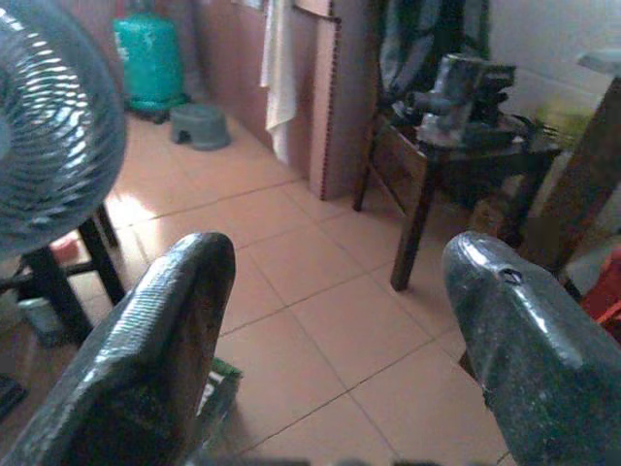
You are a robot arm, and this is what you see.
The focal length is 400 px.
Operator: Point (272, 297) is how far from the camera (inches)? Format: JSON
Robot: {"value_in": 40.7}
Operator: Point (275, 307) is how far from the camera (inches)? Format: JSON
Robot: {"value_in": 39.9}
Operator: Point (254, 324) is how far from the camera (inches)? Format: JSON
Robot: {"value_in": 38.1}
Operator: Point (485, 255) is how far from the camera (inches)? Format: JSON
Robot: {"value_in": 3.4}
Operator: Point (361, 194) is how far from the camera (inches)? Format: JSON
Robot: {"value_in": 52.9}
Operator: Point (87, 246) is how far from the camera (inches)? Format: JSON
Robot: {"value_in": 30.1}
